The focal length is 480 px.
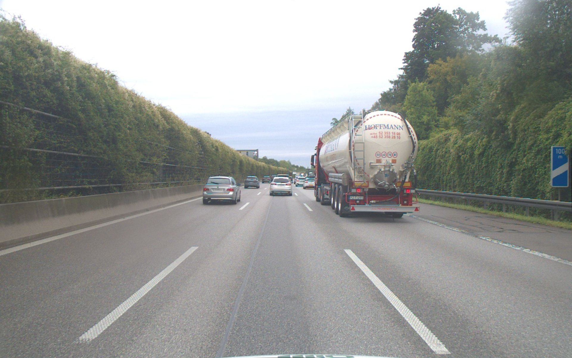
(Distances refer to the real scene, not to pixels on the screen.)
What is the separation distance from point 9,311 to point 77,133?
443 inches

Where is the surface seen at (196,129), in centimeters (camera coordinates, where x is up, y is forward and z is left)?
(357, 3907, 765)

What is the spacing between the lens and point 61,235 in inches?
471

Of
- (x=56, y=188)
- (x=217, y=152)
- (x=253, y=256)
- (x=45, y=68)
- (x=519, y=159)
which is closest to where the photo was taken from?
(x=253, y=256)

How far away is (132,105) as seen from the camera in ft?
66.4

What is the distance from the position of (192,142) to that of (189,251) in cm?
2673

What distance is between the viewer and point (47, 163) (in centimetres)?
1365

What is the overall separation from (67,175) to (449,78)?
5028cm

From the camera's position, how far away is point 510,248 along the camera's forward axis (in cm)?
1028

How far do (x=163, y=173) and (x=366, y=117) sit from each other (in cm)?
1620

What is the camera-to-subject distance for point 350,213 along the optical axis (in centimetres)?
1743

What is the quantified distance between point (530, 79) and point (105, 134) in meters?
19.5

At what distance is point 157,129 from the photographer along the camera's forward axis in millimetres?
24537

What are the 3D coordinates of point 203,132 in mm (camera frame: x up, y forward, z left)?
(3594, 41434, 7491)

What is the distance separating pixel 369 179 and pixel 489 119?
35.9ft

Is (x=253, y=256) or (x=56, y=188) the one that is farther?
(x=56, y=188)

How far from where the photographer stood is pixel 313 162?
3089cm

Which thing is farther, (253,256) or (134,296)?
(253,256)

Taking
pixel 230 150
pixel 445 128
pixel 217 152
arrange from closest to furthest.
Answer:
pixel 445 128 → pixel 217 152 → pixel 230 150

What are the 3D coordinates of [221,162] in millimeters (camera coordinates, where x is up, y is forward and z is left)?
(1334, 49755, 7181)

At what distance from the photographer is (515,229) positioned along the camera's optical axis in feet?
47.1

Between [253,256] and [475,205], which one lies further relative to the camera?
[475,205]

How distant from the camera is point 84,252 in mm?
9452
